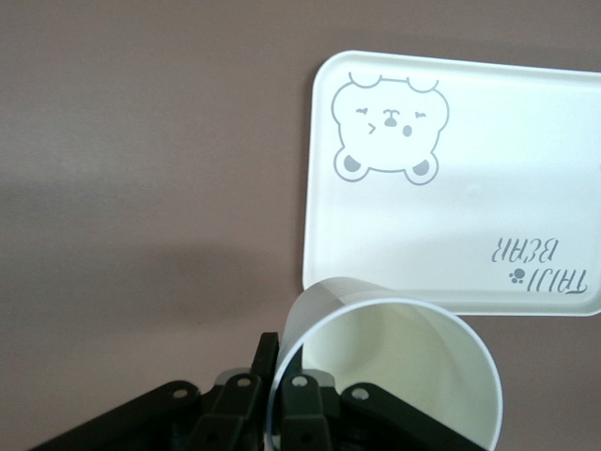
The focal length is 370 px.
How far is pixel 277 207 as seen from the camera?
31.5cm

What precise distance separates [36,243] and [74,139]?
0.305 feet

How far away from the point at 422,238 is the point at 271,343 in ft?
0.721

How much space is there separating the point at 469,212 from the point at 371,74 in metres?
0.151

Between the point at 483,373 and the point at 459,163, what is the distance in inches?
8.82

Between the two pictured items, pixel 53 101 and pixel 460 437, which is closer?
pixel 460 437

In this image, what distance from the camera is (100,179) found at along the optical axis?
297 millimetres

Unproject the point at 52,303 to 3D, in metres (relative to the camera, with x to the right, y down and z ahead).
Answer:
(-0.215, 0.064, 0.309)

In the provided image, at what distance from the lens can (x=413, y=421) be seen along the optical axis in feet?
0.321

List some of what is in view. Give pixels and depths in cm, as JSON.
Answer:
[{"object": "held cup", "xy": [394, 377], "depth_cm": 19.1}]

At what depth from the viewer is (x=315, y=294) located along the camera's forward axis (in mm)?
184

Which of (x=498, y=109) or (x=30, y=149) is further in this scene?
(x=498, y=109)

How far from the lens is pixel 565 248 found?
347 millimetres

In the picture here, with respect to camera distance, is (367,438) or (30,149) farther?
(30,149)

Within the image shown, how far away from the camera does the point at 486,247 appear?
33.8cm

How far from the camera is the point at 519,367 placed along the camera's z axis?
0.364m

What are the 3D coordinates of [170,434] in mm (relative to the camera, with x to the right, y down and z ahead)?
(-39, 61, 107)

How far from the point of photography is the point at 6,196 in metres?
0.292
